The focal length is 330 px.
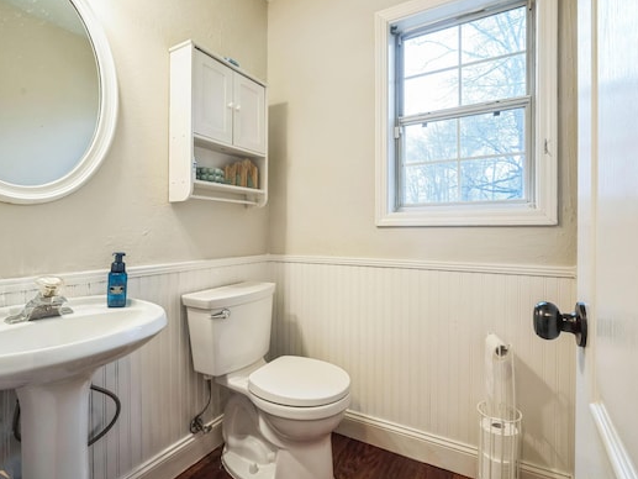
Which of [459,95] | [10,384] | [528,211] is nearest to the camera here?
[10,384]

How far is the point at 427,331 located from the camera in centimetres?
155

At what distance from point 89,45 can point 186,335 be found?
121 centimetres

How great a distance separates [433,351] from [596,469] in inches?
44.3

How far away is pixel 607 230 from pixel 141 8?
1741 millimetres

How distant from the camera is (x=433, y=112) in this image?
1639mm

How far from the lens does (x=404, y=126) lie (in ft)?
5.67

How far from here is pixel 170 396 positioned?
4.92 ft

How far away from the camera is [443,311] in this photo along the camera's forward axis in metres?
1.52

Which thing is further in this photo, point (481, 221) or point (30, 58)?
point (481, 221)

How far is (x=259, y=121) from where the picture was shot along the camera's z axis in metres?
1.76

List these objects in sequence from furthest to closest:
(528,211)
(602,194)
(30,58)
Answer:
(528,211) > (30,58) > (602,194)

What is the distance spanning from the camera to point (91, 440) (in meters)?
1.20

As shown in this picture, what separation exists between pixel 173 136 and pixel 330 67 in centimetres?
93

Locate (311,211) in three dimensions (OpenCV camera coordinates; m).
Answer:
(-0.04, -0.16, 1.89)

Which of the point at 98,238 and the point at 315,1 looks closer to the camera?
the point at 98,238

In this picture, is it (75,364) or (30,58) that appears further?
(30,58)

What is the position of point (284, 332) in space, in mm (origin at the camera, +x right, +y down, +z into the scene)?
(-200, 546, 1977)

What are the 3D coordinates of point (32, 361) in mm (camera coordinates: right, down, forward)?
(-586, 248, 707)

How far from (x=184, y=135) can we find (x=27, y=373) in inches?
40.3

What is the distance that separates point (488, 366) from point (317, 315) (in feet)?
2.87

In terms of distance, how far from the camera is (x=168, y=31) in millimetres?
1482

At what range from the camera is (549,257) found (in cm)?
131
